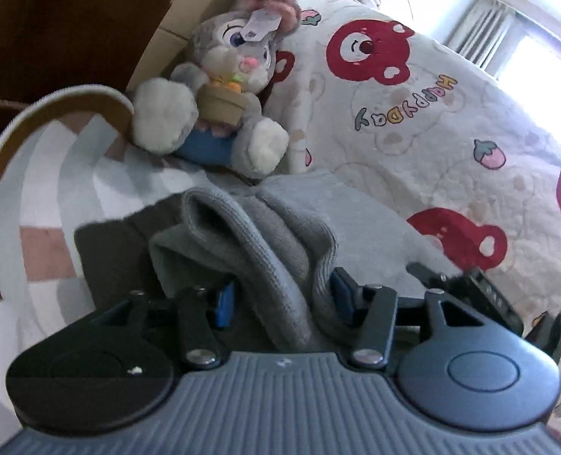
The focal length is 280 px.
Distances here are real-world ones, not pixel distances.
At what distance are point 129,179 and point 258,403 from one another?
42.2 cm

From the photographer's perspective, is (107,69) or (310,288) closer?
(310,288)

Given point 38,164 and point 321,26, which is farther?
point 321,26

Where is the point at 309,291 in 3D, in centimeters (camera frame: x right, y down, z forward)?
(1.3, 2.9, 12.7)

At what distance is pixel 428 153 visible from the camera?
1.577ft

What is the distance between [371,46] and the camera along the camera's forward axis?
0.55 m

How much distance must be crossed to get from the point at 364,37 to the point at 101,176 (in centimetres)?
63.6

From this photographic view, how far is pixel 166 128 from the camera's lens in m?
0.39

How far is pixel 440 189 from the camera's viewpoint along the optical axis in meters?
0.47

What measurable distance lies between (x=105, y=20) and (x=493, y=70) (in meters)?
2.84

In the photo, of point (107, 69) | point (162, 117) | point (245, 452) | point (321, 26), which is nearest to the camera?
point (245, 452)

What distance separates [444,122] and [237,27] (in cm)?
44.0

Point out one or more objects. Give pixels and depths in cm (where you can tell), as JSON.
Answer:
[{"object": "white bedspread", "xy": [431, 125], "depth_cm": 47.7}, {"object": "window", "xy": [538, 61]}, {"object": "grey knitted sweater", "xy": [264, 247]}, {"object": "dark grey cloth", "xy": [108, 254]}, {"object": "grey plush rabbit", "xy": [222, 99], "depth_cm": 43.8}]

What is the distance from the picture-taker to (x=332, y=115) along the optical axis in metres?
0.57

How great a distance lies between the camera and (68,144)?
271 mm

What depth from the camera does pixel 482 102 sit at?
0.44 m

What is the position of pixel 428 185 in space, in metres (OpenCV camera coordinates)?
(0.278, -0.075, 0.480)

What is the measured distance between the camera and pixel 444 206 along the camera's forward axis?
1.526 ft
